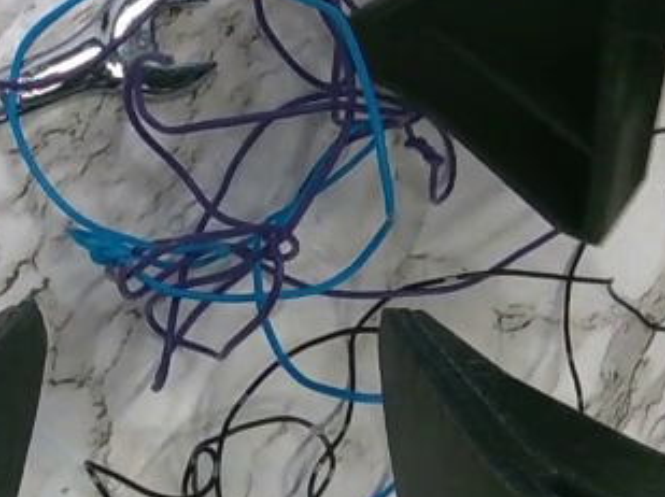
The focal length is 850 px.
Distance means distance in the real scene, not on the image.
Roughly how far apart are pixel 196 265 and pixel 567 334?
0.373 ft

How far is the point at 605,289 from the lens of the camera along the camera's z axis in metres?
0.260

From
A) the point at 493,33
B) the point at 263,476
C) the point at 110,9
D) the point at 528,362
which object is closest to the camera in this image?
the point at 493,33

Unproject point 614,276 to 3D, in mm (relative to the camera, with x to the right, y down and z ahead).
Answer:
(84, 8, 262)

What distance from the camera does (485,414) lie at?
0.321 feet

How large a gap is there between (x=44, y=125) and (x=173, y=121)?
3.2 cm

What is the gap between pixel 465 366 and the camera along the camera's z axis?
11.4 cm

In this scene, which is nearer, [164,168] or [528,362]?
[164,168]

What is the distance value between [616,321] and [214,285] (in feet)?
0.416

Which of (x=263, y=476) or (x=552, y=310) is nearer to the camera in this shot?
(x=263, y=476)

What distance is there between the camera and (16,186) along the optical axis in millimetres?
194

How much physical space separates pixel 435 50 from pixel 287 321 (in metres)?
0.080

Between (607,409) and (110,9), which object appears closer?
(110,9)

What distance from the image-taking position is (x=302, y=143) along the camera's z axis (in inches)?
8.72

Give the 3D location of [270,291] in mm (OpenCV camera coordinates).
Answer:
(-16, 11, 218)

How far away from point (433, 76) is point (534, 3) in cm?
3.7

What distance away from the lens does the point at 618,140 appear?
149 mm

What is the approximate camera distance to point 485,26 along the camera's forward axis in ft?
0.555

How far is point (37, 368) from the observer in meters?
0.138

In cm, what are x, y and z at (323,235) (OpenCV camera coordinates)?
(-0.3, -0.4, 22.5)

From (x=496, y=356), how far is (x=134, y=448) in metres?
0.105

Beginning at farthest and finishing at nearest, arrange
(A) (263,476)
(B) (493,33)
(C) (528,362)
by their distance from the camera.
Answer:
(C) (528,362)
(A) (263,476)
(B) (493,33)

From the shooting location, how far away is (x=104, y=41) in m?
0.198
